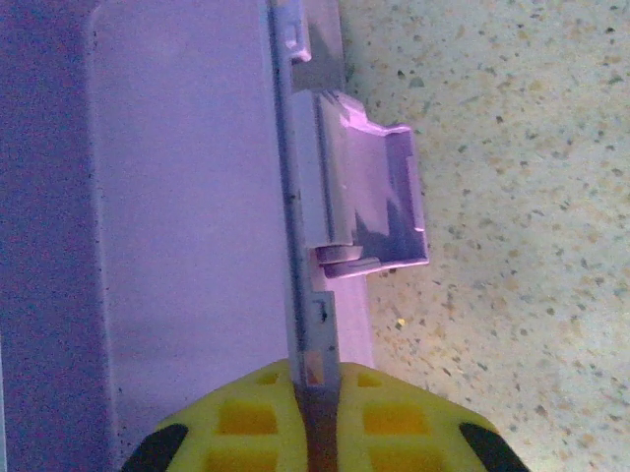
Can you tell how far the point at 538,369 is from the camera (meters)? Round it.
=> approximately 0.12 m
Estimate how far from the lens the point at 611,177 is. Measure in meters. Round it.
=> approximately 0.12 m
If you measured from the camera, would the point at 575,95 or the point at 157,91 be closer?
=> the point at 575,95
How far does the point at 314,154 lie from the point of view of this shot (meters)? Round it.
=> approximately 0.08 m
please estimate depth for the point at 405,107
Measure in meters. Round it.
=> approximately 0.14 m
